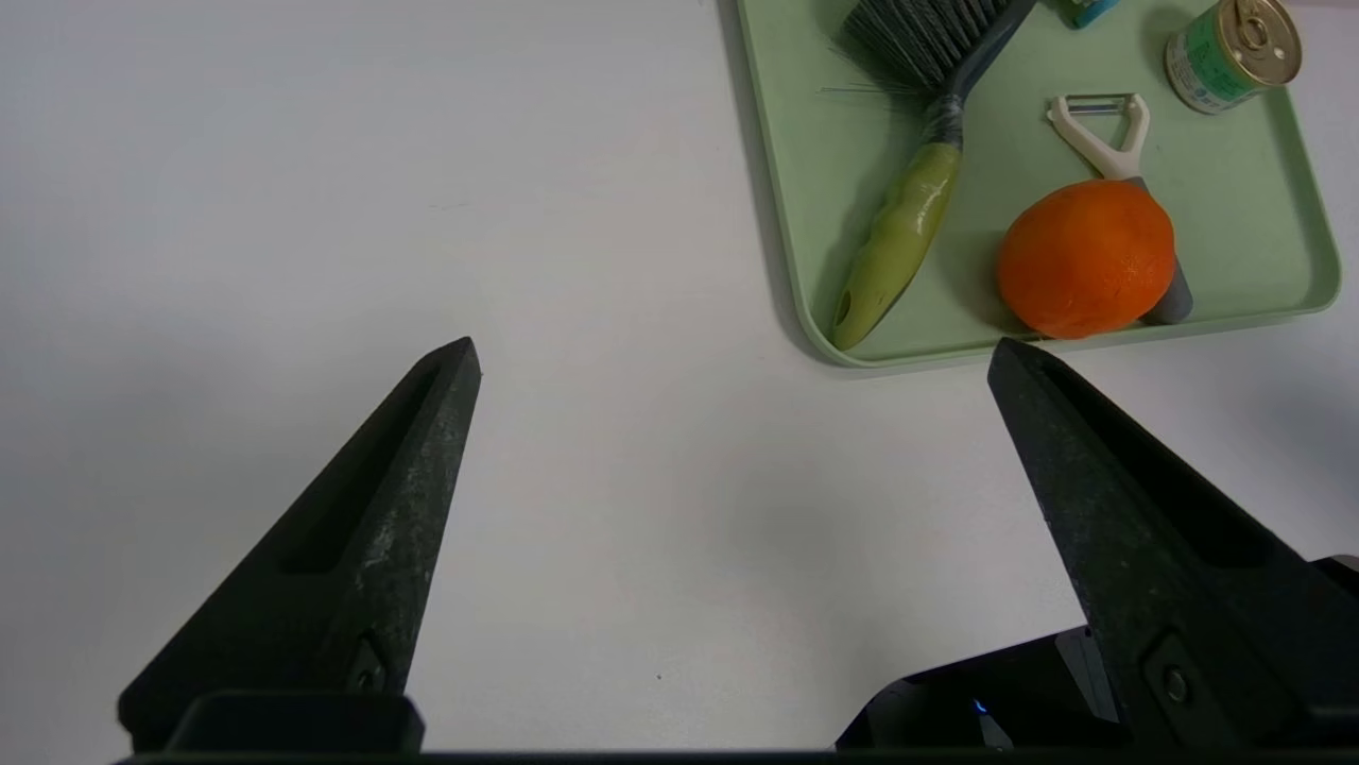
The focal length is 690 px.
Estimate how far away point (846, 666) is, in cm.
30.7
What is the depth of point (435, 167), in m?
0.30
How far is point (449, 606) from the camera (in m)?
0.27
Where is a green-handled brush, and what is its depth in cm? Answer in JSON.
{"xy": [931, 40], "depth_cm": 34.3}
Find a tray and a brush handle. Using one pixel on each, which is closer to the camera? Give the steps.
Tray: pixel (1224, 163), depth ~ 43.1 cm
Brush handle: pixel (889, 258), depth ~ 31.8 cm
Comparison: 31.8 < 43.1
Closer: brush handle
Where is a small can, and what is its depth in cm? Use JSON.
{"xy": [1234, 54], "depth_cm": 40.4}
